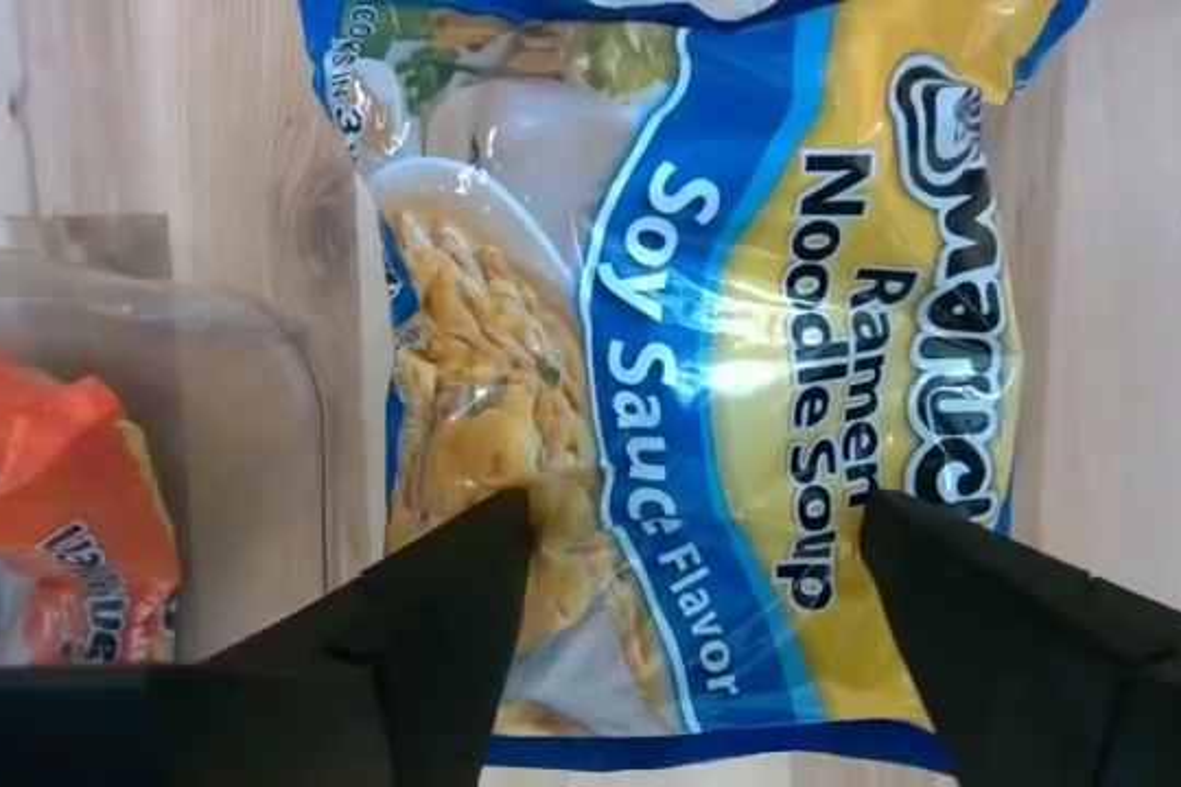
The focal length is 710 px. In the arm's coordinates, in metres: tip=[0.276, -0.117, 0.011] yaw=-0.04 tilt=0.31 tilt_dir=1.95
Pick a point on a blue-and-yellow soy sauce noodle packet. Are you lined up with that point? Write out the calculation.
Blue-and-yellow soy sauce noodle packet: pixel (694, 374)
Where the gripper would land: (702, 524)
Error right in the image ≈ -0.001 m
Error up in the image ≈ 0.024 m
Image right, in the arm's axes = (cos(yaw), sin(yaw)) = (cos(-0.04), sin(-0.04)) = (0.999, -0.040)
Image up, in the arm's axes = (-sin(yaw), cos(yaw)) = (0.040, 0.999)
Move = error right * image right + error up * image up = -0.001 * (0.999, -0.040) + 0.024 * (0.040, 0.999) = (0.000, 0.024) m
New position = tip + move = (0.276, -0.117) + (0.000, 0.024) = (0.276, -0.093) m
Length of the move = sqrt(0.000^2 + 0.024^2) = 0.024 m
Lined up (within 0.02 m)? 0.024 >= 0.02, so no
